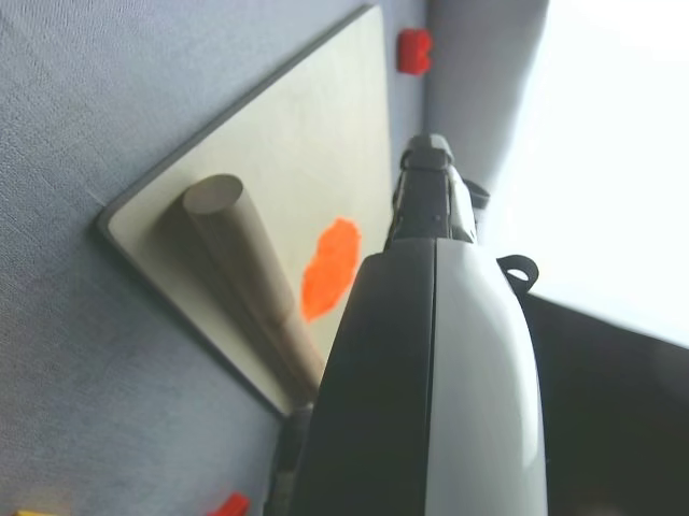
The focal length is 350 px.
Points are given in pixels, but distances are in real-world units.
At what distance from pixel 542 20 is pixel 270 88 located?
25.0cm

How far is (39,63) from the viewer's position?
0.322 feet

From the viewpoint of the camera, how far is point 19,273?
0.368ft

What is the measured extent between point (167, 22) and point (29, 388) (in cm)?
14.3

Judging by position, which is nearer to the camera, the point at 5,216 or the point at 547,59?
the point at 5,216

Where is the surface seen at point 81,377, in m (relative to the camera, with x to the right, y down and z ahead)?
(-0.117, 0.042, 0.143)

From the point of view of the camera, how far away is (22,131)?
3.95 inches

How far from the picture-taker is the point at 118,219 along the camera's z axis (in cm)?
12.9

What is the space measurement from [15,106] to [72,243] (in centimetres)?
4.5

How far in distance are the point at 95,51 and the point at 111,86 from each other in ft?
0.035

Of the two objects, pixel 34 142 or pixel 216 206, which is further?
pixel 216 206

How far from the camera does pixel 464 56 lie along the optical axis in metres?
0.326

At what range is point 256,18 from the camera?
0.510 ft

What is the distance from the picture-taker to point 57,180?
0.369 ft

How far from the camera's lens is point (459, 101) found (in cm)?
36.2

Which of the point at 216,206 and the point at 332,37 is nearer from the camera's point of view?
the point at 216,206

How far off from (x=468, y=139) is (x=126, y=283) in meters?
0.357

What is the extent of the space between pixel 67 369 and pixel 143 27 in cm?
13.0

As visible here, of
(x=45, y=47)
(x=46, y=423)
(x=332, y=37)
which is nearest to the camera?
(x=45, y=47)

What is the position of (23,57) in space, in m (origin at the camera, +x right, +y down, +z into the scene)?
(-0.096, -0.061, 0.094)

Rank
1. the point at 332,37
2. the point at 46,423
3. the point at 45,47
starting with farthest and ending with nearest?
the point at 332,37 → the point at 46,423 → the point at 45,47

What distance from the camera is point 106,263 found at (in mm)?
136

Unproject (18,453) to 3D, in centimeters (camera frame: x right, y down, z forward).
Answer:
(-13.2, 6.8, 12.9)
